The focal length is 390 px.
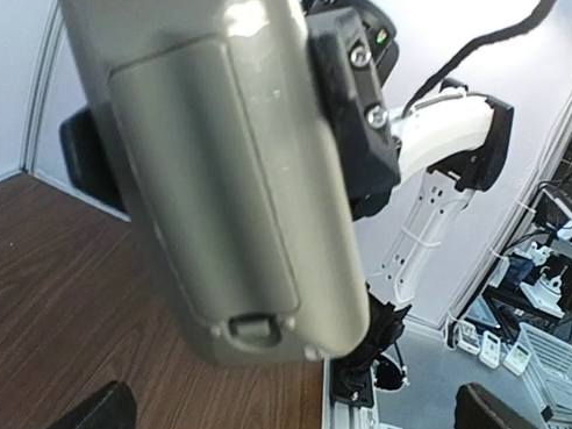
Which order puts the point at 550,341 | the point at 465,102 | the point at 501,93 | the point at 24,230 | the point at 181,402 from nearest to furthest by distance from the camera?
1. the point at 465,102
2. the point at 181,402
3. the point at 24,230
4. the point at 501,93
5. the point at 550,341

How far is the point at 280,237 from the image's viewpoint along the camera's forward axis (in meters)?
0.073

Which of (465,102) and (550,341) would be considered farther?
(550,341)

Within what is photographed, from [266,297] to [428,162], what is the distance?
0.964ft

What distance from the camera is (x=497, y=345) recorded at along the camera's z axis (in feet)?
2.559

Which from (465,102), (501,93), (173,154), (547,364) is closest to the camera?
(173,154)

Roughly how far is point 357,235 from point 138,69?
71.6cm

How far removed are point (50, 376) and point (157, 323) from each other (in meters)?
0.182

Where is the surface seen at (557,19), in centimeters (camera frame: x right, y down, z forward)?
(51.7, -37.0, 55.7)

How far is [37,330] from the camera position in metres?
0.414

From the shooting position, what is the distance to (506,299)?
113.6 centimetres

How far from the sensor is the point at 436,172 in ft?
1.526

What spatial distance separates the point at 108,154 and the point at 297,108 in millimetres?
41

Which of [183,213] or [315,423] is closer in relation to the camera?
[183,213]

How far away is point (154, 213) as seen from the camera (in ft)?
0.241

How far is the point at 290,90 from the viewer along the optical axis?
0.065 meters

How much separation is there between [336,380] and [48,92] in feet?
2.667

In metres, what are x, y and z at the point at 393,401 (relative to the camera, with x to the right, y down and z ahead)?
(0.168, 0.294, 0.551)

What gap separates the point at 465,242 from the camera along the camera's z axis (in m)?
0.735

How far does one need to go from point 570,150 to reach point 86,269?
91.3cm

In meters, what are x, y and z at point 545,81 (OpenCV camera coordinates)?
(0.497, -0.252, 0.606)

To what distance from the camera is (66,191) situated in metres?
0.727

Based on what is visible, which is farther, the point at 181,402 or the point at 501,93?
the point at 501,93
